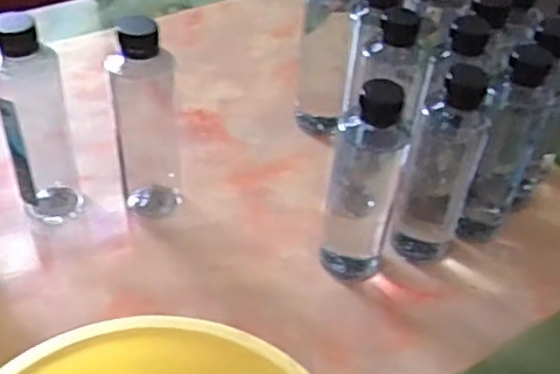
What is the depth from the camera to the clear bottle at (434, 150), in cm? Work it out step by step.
Edges: (473, 65), (407, 261)
Real size parallel to the image plane ≈ 17.0 cm
Size in pixels = sqrt((473 - 407)^2 + (261 - 65)^2) = 207 px
Focal length ≈ 690 px
Distance = focal length * real size / size in pixels = 690 * 17.0 / 207 = 56.7 cm
